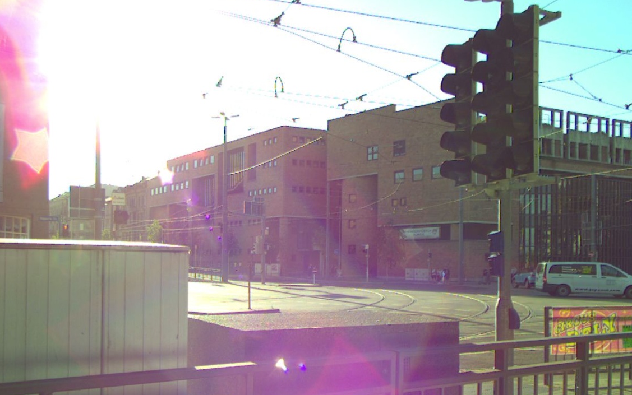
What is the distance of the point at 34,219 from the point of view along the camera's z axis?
83.9ft

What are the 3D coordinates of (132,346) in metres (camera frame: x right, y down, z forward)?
(-3.32, 2.59, 9.46)

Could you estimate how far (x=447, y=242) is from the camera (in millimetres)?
66187

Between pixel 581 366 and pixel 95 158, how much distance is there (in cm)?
2896

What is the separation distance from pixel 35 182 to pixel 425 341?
2191cm

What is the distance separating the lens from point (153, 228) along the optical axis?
197 feet

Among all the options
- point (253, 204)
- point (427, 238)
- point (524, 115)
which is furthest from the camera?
point (427, 238)

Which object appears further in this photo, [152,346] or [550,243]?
[550,243]

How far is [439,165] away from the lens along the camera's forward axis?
18.4 feet

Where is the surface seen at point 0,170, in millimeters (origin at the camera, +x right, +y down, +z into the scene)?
(-15124, -1362, 24871)

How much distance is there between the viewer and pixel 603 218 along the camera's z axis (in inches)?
2844

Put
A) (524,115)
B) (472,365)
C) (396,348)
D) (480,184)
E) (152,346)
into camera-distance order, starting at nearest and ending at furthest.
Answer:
(524,115)
(480,184)
(472,365)
(152,346)
(396,348)

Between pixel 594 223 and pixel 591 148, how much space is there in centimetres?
1995

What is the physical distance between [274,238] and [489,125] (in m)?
74.0

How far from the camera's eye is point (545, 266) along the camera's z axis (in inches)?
1262

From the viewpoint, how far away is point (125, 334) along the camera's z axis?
10.9 meters

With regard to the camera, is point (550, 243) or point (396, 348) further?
point (550, 243)

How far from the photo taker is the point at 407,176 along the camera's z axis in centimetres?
7043

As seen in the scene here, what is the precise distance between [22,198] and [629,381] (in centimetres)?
2558

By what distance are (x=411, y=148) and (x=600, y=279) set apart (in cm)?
4016

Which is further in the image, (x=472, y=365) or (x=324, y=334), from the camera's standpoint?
(x=324, y=334)

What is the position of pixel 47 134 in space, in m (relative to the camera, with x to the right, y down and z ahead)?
(-13.36, -3.08, 26.37)

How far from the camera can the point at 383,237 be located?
63849 millimetres
